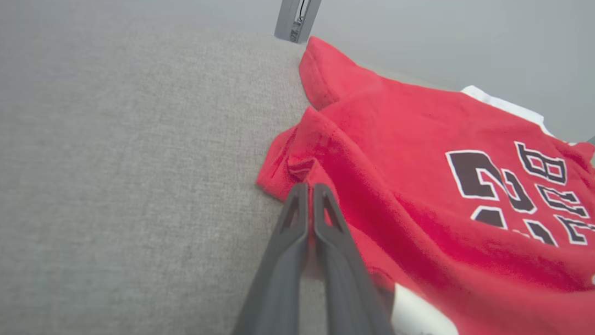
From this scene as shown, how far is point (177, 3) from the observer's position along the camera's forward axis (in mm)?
488

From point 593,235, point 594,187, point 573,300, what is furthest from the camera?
point 594,187

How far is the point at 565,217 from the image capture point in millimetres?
195

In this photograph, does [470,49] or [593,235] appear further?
[470,49]

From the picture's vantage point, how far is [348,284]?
0.063 m

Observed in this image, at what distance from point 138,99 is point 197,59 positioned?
6.2 centimetres

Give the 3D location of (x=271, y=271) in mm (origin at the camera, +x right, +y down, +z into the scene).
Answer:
(-6, 26, 68)

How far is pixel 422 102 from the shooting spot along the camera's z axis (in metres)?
0.240

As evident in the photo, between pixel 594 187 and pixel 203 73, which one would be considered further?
pixel 594 187

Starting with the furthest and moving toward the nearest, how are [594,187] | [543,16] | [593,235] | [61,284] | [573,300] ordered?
[543,16]
[594,187]
[593,235]
[573,300]
[61,284]

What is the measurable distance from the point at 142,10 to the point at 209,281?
0.787 ft

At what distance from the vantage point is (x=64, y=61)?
0.521ft

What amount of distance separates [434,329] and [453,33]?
2.073 ft

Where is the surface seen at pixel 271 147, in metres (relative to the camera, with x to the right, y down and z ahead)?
(-0.014, -0.011, 0.152)

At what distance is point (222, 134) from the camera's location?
0.502ft

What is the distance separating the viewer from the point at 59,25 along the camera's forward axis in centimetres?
18.4

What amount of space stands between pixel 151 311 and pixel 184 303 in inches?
0.41

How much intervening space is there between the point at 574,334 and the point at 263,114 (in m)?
0.199

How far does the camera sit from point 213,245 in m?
0.112

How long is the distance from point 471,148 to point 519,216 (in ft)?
0.195

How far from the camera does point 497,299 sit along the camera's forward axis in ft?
0.367

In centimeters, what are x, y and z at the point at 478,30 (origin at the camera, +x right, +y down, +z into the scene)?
(38.1, -29.0, 54.1)

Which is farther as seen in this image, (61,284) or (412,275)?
(412,275)
